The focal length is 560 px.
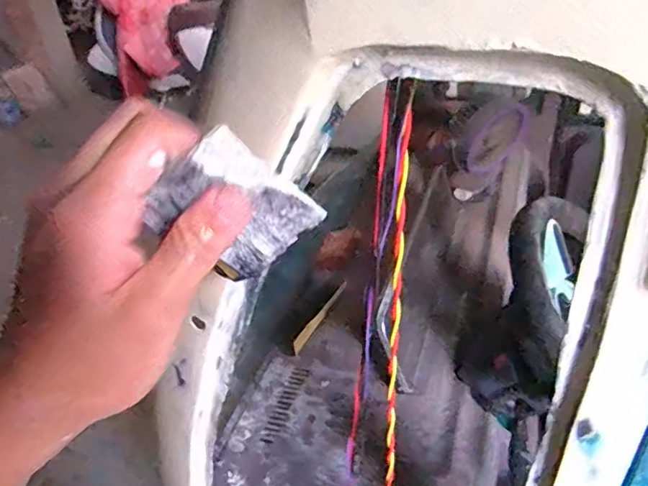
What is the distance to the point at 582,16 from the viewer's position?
0.588 ft

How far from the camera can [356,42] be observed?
0.207m

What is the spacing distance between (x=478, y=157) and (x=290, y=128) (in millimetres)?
886

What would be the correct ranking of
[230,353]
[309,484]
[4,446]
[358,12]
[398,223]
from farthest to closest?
[309,484]
[230,353]
[398,223]
[4,446]
[358,12]

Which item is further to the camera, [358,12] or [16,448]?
[16,448]

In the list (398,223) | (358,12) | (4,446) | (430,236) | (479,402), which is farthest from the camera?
(430,236)

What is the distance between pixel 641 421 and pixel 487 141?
0.824 m

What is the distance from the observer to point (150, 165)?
21.0 cm

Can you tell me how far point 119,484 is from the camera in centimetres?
180.6

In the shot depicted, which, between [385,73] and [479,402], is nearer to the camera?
[385,73]

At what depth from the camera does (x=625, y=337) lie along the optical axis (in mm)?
251

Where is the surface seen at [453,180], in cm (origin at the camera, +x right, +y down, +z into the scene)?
(25.3, -12.3, 108.8)

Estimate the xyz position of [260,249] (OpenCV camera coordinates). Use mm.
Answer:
(-30, 3, 263)

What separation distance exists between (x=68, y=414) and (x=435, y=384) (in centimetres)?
60.8

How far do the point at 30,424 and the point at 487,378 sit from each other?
2.030 ft

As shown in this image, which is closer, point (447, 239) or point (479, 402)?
point (479, 402)

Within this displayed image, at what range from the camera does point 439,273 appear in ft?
3.301

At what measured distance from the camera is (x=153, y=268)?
22.2 cm

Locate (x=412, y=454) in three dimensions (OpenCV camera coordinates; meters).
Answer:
(0.109, 0.262, 0.686)

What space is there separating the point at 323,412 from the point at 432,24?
0.613 m

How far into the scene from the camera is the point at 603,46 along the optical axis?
0.182 metres

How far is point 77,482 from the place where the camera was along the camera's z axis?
6.024 feet

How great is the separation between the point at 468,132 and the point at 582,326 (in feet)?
2.720
